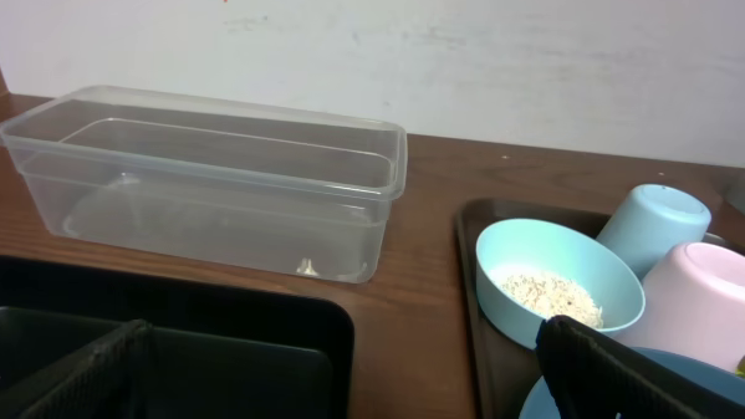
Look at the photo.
- the light-blue cup at column 661, row 219 forward separation from the gripper tips along the tool axis: 0.21 m.
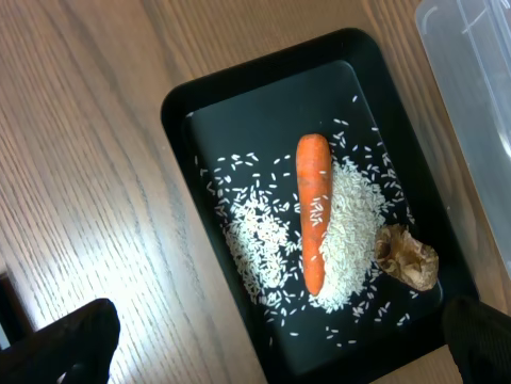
- the black tray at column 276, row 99 forward separation from the gripper tips along the tool axis: 0.24 m.
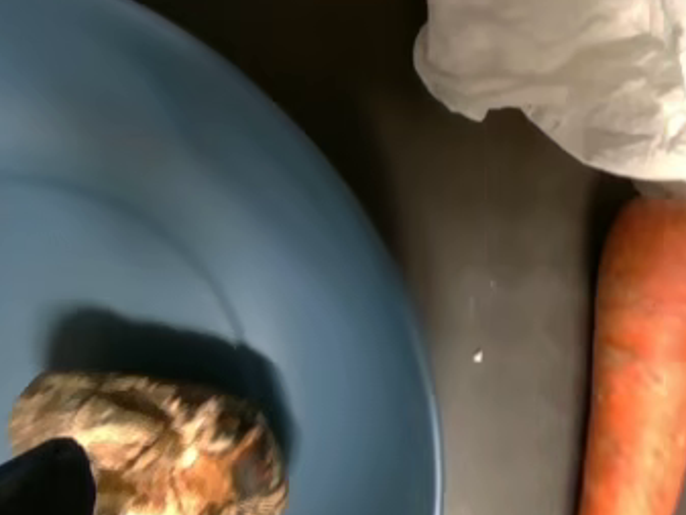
- the carrot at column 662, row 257 forward separation from the gripper tips along the tool axis: 0.07 m.
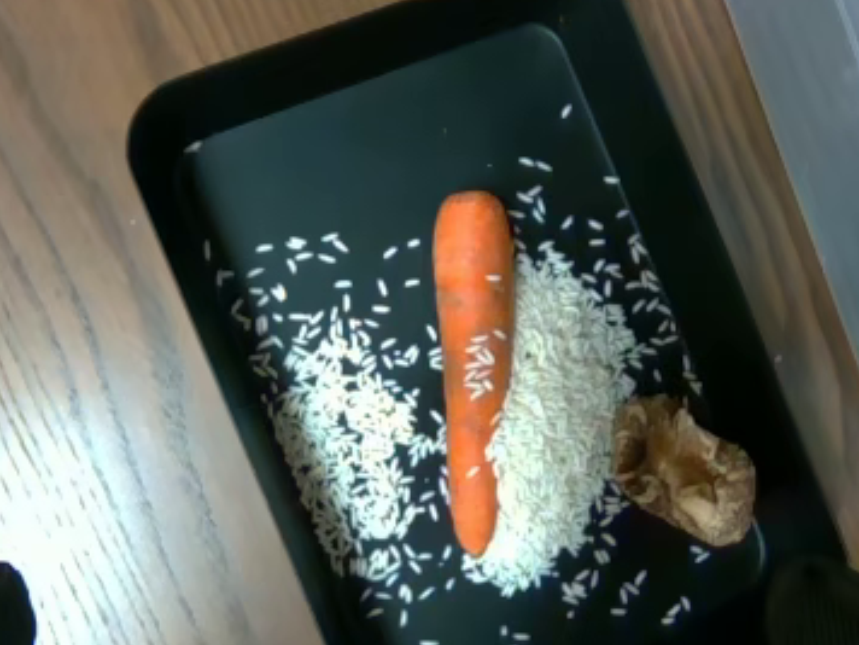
- the carrot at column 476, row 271 forward separation from the gripper tips along the tool axis: 0.20 m.
